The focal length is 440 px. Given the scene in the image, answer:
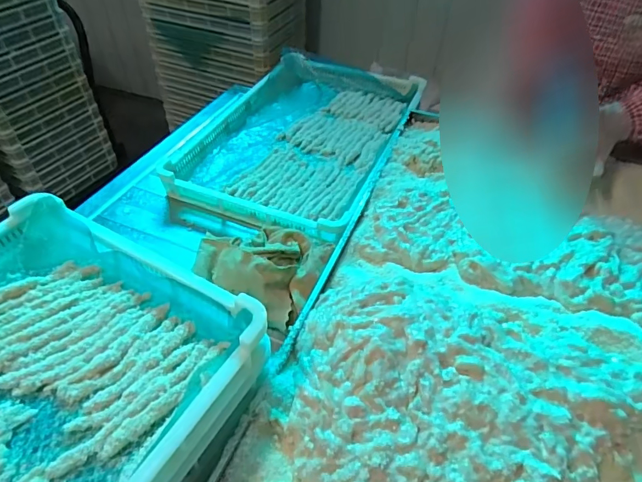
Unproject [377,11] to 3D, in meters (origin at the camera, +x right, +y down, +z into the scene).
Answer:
(0.257, -1.050, 2.009)

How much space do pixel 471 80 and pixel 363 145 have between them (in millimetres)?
1255

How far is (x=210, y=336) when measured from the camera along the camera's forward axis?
0.496 meters

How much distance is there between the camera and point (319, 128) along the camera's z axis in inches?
39.95

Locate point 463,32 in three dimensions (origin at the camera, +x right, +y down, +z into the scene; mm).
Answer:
(606, -886, 1864)

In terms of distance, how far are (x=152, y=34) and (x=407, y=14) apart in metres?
1.127

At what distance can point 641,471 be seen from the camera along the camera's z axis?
1.466 ft

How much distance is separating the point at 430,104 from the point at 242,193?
153.7 centimetres

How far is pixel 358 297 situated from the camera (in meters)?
0.573

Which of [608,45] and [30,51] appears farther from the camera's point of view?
[30,51]

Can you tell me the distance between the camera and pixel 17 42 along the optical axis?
140.4cm

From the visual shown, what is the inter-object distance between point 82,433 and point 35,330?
0.463ft

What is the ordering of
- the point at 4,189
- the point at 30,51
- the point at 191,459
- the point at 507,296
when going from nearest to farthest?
the point at 191,459, the point at 507,296, the point at 30,51, the point at 4,189

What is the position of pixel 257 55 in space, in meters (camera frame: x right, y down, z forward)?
(-0.250, -0.725, 1.721)

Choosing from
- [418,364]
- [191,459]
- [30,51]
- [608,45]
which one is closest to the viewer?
[191,459]

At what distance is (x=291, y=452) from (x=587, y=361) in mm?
347

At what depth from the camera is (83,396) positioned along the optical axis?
1.450 feet

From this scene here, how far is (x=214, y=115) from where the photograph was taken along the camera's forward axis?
1087 mm

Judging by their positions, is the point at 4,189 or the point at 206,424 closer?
the point at 206,424

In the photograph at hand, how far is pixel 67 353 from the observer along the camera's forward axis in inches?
18.68

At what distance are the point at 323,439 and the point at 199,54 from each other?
187.8cm

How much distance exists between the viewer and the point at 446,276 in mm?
626

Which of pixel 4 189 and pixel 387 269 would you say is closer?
pixel 387 269
